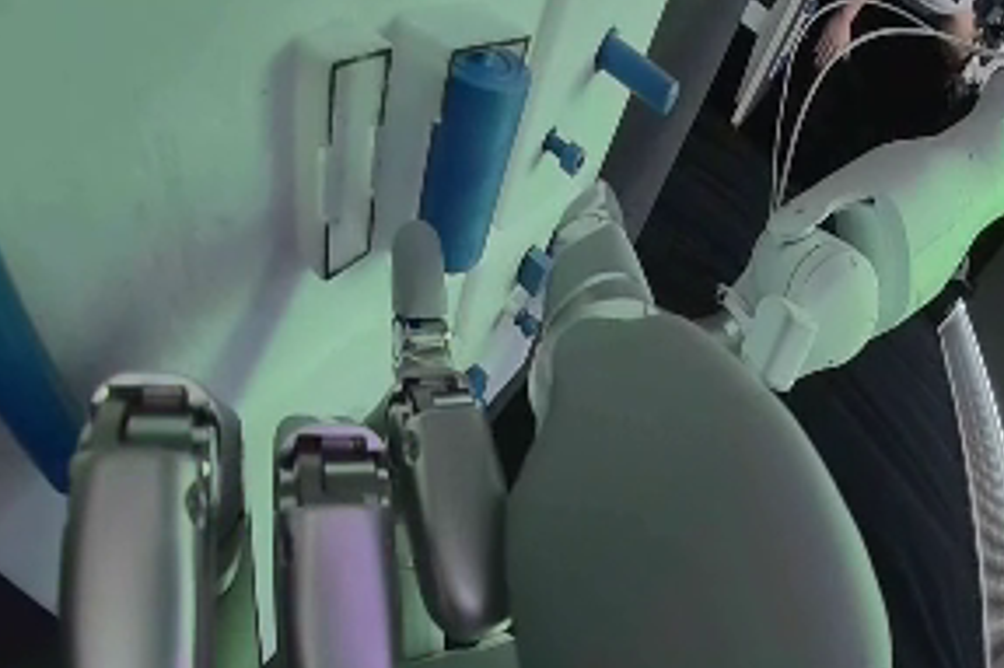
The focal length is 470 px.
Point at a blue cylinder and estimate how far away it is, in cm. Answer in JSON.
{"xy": [481, 117], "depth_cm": 12.5}
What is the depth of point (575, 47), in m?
0.194
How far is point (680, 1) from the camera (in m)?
0.305
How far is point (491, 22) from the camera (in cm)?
13.2
